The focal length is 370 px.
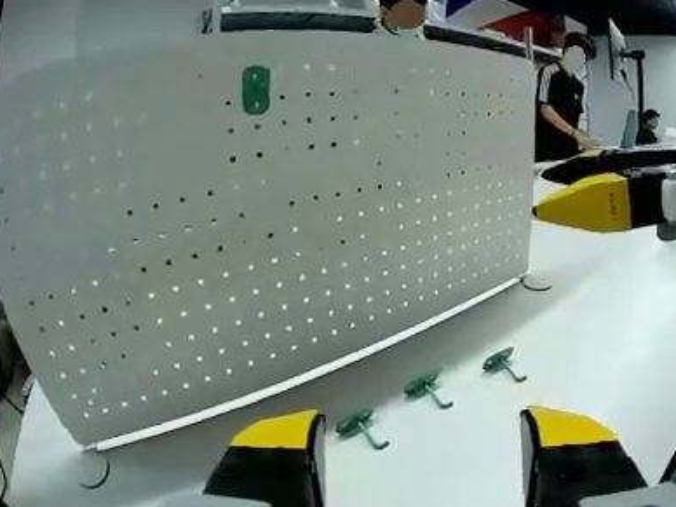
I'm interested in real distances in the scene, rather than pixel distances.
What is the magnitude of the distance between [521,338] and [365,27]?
2.892 meters

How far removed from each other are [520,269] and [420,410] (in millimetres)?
342

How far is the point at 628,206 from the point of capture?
129 mm

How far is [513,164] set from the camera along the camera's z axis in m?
0.486

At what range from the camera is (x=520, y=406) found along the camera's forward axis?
0.317 m

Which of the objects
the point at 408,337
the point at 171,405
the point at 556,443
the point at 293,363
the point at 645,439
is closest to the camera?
the point at 556,443

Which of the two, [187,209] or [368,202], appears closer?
[187,209]

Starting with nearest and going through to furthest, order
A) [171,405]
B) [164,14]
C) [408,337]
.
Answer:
[171,405] → [408,337] → [164,14]

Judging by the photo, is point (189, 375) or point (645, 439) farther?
point (189, 375)

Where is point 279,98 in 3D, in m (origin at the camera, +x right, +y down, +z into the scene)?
(-0.059, -0.139, 0.315)

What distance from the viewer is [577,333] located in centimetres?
40.1

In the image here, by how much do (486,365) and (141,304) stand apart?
364mm

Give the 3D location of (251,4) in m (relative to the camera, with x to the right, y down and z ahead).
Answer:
(-0.794, -1.911, 2.372)

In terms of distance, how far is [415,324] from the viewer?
47.5 centimetres

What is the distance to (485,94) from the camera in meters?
0.424

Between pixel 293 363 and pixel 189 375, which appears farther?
pixel 293 363

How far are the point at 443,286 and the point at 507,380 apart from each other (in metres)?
0.163

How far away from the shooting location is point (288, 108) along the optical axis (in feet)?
1.057

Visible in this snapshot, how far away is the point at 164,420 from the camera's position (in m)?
0.343

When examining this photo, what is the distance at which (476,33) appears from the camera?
105.10 inches

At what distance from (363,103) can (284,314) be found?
9.07 inches

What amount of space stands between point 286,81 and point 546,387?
407 millimetres

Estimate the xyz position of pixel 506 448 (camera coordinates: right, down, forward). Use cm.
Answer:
(14.1, 17.9, 27.3)
